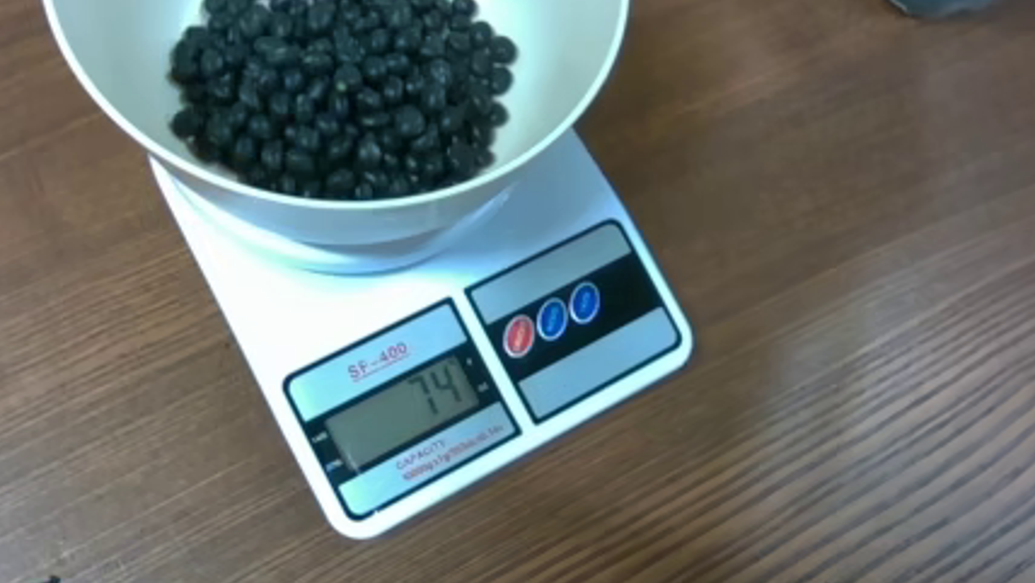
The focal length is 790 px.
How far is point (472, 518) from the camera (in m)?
0.286
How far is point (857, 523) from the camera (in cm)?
30.3
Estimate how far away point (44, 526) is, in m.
0.268
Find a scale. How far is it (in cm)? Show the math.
Location: (441, 347)
Endpoints: (248, 358), (602, 173)
Size in the image = √((602 − 248)² + (358 − 173)²) = 399 px
Physical size ≈ 15.0 cm
Depth = focal length × physical size ÷ size in the image = 790 × 15.0 ÷ 399 = 29.7 cm
